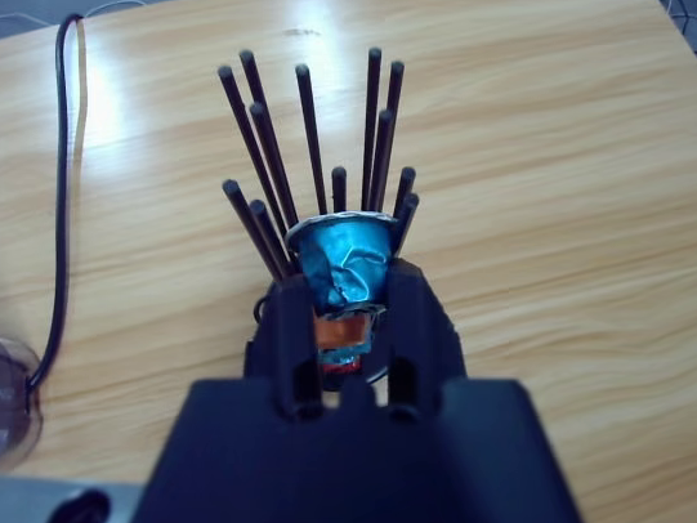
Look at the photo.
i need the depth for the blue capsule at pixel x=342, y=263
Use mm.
109 mm

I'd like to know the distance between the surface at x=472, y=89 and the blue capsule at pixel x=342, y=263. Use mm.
313 mm

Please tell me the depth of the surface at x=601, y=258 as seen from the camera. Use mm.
295 mm

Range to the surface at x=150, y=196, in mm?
322 mm

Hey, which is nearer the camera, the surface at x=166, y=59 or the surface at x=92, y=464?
the surface at x=92, y=464

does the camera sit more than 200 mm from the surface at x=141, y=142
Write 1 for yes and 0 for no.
1

